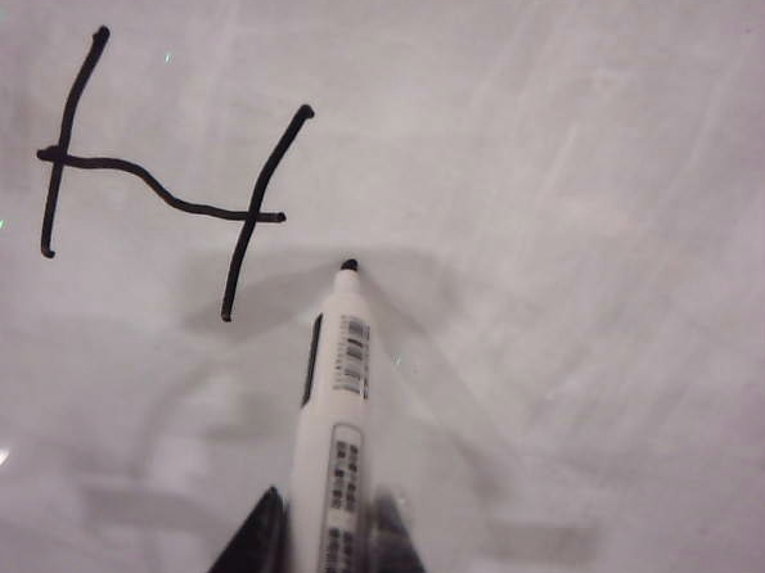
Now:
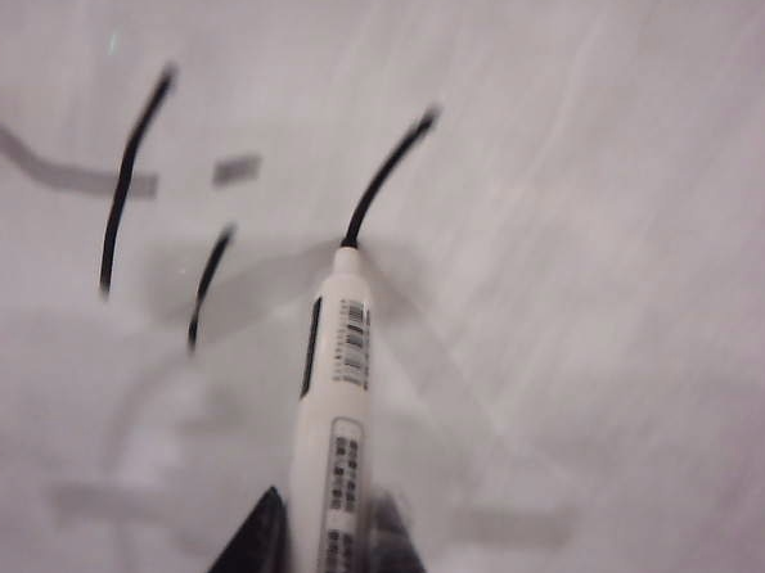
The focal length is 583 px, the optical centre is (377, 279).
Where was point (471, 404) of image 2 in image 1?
[584, 444]
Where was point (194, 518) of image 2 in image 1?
hidden
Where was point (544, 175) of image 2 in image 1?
[674, 219]
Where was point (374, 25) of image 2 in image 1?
[511, 77]
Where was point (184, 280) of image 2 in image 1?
[305, 318]
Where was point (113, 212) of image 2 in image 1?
[243, 254]
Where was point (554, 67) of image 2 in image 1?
[691, 116]
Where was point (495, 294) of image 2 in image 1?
[616, 336]
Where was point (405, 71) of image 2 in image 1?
[539, 120]
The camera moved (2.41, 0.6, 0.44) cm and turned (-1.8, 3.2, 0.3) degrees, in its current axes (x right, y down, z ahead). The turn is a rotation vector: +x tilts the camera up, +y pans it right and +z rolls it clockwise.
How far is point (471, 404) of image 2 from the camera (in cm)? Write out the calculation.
Same point in image 1: (584, 444)
Lens distortion: small
With the camera's turn undone = (584, 444) rotated by (1.8, -3.2, -0.3) degrees = (547, 421)
Shift in x = 547 - 471 = 76 px
Pixels from centre = 547 - 377 = 170 px
Depth = (focal length * move right - pixels from centre * move ahead) / shift = (583 * 2.41 - 170 * 0.44) / 76 = (1405.03 - 74.8) / 76 = 1330.23 / 76 = 17.5 cm
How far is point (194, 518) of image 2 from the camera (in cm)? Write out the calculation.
Same point in image 1: hidden, so can't triangulate
Estimated depth ≈ 21.1 cm
